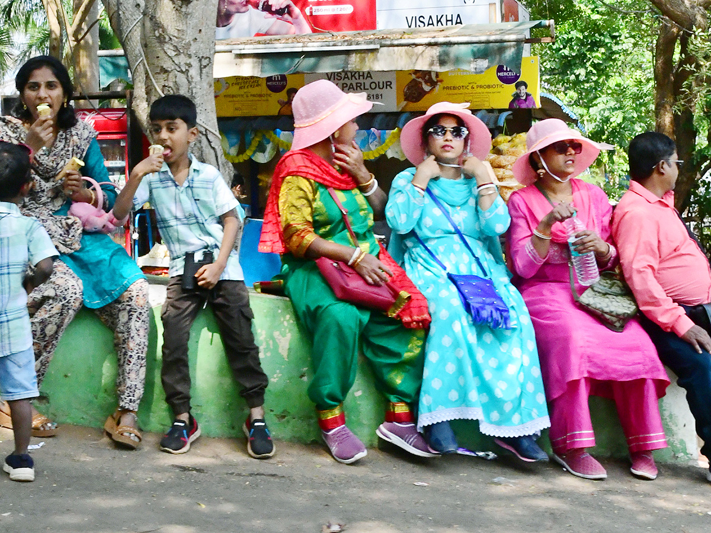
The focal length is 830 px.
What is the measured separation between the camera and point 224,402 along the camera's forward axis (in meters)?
4.17

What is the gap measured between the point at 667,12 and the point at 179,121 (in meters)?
5.79

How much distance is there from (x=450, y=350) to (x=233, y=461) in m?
1.14

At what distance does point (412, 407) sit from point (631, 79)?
15053 mm

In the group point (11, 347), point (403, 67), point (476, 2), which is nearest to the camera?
point (11, 347)

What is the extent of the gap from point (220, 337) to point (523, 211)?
1694mm

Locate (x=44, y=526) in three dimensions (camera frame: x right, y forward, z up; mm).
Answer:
(-1089, 2914, -909)

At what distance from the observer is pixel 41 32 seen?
25547 millimetres

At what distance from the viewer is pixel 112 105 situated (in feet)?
46.3

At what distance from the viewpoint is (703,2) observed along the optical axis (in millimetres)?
8562

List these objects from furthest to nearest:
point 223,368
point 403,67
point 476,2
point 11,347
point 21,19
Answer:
point 21,19, point 476,2, point 403,67, point 223,368, point 11,347

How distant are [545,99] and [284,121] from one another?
11.8 feet

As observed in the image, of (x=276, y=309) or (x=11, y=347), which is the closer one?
(x=11, y=347)

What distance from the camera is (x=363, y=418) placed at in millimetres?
4191

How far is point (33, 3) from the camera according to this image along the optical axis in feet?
76.7

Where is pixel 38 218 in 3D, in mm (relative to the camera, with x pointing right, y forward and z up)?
(-1529, 4016, 233)

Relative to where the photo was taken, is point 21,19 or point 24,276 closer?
point 24,276

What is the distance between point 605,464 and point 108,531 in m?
2.53

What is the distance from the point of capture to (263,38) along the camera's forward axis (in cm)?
874

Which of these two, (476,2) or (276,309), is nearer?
(276,309)

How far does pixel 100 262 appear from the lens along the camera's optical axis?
13.3ft

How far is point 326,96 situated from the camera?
13.9ft

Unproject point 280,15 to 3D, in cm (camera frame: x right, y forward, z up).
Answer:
(-94, 1041, 313)
